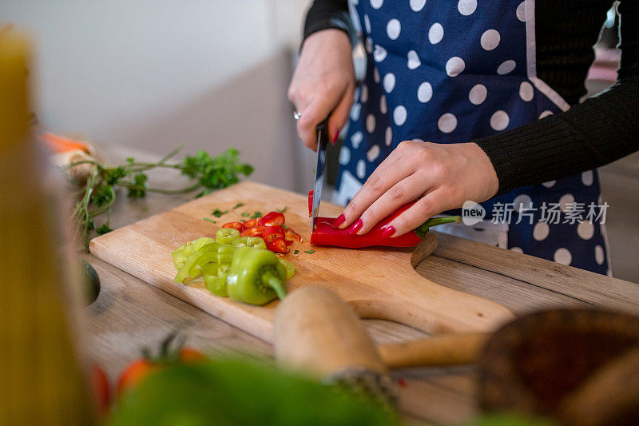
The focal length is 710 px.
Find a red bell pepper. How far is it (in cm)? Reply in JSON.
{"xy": [373, 234], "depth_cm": 70.5}
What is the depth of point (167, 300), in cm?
66.0
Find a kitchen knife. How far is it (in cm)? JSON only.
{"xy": [319, 169], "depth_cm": 77.5}
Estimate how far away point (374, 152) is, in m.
0.93
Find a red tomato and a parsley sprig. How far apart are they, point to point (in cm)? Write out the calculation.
Red tomato: pixel (152, 367), depth ≈ 45.1 cm
Parsley sprig: pixel (139, 185), depth ≈ 89.3 cm
Offset across the image ≈ 17.9 cm
Depth offset = 89.3 - 45.1 = 44.2 cm
Straight-line distance = √(offset across the image² + depth offset²) = √(17.9² + 44.2²) = 47.7 cm
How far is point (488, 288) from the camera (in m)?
0.66
